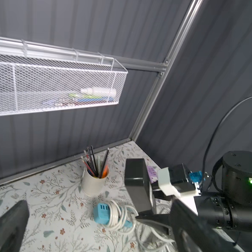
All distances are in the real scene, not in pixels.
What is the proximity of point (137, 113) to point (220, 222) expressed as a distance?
664 mm

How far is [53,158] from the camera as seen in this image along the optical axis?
2.051 ft

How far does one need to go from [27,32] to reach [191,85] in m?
0.692

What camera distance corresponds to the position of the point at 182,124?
803 mm

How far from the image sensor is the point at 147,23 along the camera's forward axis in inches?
22.31

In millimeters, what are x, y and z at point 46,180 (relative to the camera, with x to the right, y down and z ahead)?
(-327, 212, 538)

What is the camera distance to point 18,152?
0.480 metres

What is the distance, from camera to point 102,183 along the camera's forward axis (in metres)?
0.547

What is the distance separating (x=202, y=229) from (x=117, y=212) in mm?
488

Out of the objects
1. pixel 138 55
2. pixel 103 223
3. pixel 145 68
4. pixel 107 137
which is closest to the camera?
pixel 103 223

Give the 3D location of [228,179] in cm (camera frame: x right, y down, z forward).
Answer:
(16.1, 8.1, 27.1)

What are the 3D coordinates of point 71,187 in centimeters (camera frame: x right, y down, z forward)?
(-22.8, 24.0, 56.5)

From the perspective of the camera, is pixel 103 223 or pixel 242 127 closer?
pixel 103 223

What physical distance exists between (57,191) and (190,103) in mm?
705

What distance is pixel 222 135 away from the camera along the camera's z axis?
0.701 meters

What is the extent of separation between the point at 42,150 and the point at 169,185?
522 mm

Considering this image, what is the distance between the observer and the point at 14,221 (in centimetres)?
6.8

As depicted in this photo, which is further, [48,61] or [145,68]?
[145,68]

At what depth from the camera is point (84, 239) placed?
1.493 feet

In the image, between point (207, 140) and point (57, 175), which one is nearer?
point (57, 175)

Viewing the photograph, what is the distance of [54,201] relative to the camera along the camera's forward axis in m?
0.497

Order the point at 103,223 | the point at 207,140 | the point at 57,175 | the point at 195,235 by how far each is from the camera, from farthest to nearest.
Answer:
the point at 207,140 > the point at 57,175 > the point at 103,223 > the point at 195,235

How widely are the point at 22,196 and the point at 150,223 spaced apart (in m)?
0.455
